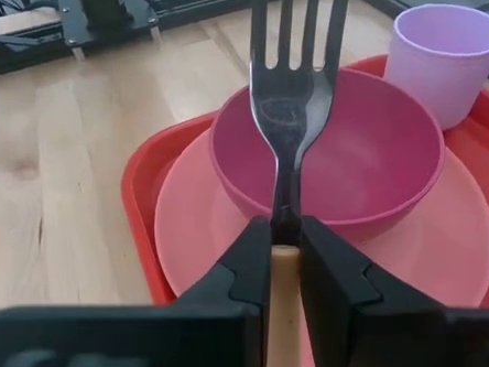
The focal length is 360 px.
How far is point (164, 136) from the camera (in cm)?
33.1
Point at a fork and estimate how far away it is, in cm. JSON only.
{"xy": [290, 92], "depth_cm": 10.7}
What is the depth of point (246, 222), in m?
0.281
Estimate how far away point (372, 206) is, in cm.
25.7
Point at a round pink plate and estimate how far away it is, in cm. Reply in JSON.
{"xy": [434, 250], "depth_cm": 25.3}
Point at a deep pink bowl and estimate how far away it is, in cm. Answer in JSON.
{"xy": [373, 161], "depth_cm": 27.5}
